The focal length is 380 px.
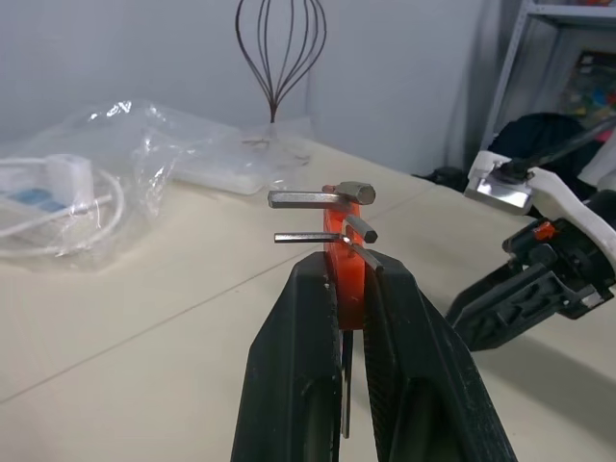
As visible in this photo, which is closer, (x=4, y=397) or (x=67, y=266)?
(x=4, y=397)

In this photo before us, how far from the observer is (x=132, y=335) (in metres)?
0.303

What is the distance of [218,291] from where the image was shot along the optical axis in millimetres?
362

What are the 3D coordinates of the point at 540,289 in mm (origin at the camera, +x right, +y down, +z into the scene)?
(123, 30, 199)

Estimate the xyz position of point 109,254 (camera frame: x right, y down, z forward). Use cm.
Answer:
(-21.0, 2.4, 39.5)

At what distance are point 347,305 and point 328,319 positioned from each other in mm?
16

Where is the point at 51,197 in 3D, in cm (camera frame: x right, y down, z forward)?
(-27.7, -3.7, 40.2)

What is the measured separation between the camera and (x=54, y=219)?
0.378 m

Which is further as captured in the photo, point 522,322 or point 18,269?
point 18,269

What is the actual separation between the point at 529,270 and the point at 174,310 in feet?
0.905

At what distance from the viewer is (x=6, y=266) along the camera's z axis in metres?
0.363

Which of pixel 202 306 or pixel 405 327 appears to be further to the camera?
pixel 202 306

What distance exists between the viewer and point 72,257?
38.4 centimetres

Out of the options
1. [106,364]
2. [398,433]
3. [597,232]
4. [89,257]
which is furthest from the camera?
[89,257]

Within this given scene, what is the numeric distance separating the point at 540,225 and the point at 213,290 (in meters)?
0.275

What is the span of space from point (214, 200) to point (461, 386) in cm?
49.6

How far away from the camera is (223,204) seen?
51.7 centimetres

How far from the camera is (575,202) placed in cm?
19.6

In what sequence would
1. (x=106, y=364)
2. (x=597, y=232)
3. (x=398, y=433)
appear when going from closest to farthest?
1. (x=398, y=433)
2. (x=597, y=232)
3. (x=106, y=364)

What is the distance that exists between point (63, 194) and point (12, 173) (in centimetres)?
7.7

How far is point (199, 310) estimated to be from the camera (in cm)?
33.7

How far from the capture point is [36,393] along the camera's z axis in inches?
9.90

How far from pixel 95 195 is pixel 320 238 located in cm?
42.5
